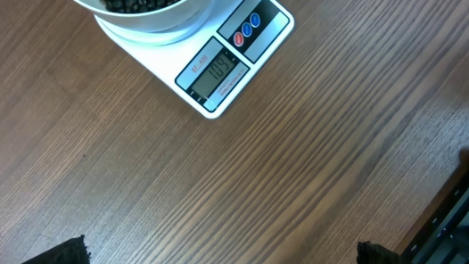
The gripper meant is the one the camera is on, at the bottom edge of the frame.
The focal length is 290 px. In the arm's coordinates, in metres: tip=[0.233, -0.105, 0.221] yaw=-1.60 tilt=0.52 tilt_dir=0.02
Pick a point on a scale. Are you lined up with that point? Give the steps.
Scale: at (209, 72)
Going straight down, the gripper lands at: (233, 197)
Gap right in the picture ≈ -0.028 m
Gap up in the picture ≈ 0.137 m
Picture right, in the arm's axes = (cos(yaw), sin(yaw)) = (cos(-1.60), sin(-1.60)) = (-0.029, -1.000)
Picture up, in the arm's axes = (-sin(yaw), cos(yaw)) = (1.000, -0.029)
Move = gap right × picture right + gap up × picture up = -0.028 × (-0.029, -1.000) + 0.137 × (1.000, -0.029) = (0.138, 0.024) m
Goal = tip + move = (0.233, -0.105) + (0.138, 0.024) = (0.371, -0.081) m
Length of the move = √(0.138² + 0.024²) = 0.140 m
Lined up (within 0.02 m)? 0.140 ≥ 0.02, so no
